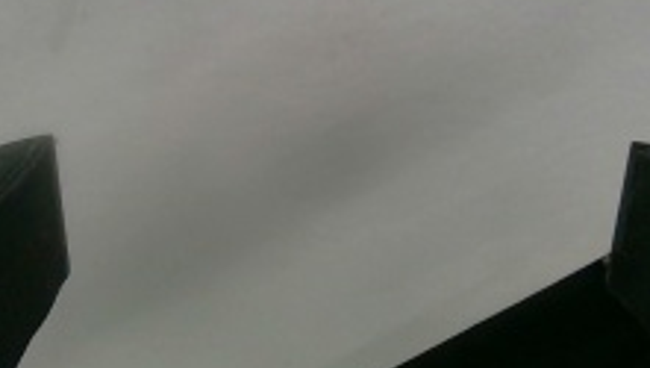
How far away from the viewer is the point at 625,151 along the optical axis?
0.534 ft

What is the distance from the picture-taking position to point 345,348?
0.569 feet

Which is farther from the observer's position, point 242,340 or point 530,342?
point 530,342

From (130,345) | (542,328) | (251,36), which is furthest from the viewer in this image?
(542,328)

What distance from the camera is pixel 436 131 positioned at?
0.519 feet

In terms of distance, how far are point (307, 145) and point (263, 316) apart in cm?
4.7

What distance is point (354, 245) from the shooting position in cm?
16.5

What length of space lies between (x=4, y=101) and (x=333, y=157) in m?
0.08

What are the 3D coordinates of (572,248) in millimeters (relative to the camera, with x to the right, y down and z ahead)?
(62, 16, 169)

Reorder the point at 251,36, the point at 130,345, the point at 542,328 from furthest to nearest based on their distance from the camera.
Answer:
the point at 542,328 > the point at 130,345 > the point at 251,36

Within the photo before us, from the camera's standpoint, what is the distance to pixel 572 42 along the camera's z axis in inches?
6.07

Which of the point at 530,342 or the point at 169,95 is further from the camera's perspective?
the point at 530,342

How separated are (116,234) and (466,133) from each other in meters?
0.09

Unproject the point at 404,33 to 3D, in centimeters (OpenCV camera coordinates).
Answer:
(1.9, -3.6, 15.1)

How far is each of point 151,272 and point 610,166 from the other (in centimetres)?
11.8

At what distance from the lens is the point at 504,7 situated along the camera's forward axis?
0.15 metres

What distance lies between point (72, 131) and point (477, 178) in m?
0.10

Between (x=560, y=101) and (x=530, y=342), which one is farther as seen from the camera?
(x=530, y=342)

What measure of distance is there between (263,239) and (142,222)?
0.101ft

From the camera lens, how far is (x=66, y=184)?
15.6 centimetres

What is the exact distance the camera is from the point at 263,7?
0.15 m

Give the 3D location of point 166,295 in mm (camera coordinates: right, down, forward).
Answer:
(-42, 29, 166)

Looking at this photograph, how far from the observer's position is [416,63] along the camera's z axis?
153 millimetres
